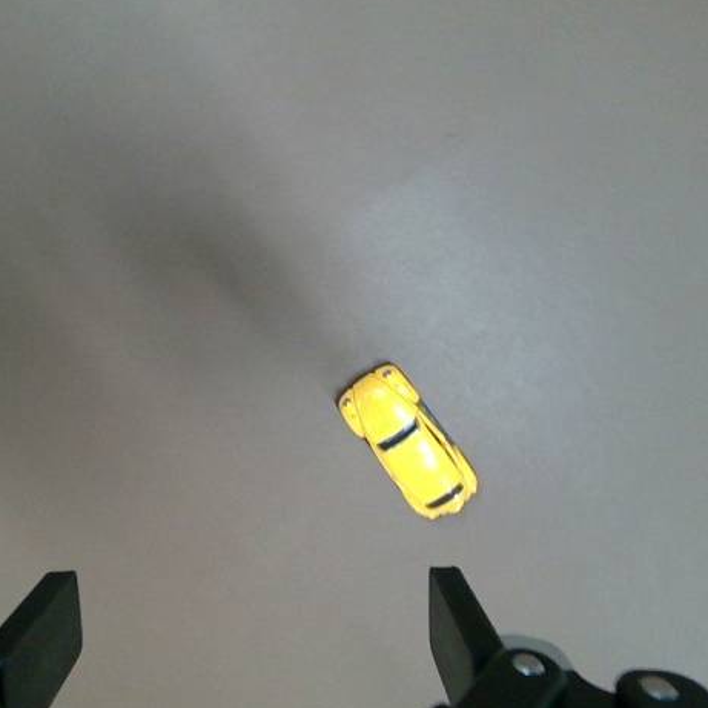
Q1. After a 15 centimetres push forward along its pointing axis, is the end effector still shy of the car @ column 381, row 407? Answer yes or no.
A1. Yes

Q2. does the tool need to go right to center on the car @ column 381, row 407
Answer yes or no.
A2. Yes

